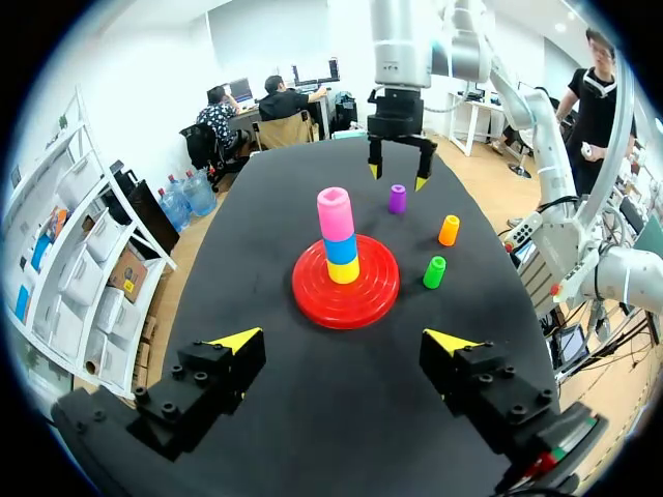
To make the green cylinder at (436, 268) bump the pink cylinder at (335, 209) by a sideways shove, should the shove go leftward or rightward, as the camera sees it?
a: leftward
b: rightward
a
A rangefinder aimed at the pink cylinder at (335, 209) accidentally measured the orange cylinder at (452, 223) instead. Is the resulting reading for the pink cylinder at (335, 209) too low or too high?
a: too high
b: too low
a
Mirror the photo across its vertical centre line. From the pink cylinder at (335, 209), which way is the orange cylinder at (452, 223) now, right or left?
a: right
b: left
b
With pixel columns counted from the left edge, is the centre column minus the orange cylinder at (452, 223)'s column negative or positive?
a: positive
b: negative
b
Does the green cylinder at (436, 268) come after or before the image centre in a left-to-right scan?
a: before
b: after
b
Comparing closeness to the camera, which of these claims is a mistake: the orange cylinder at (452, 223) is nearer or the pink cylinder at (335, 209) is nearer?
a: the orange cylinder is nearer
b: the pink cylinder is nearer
a
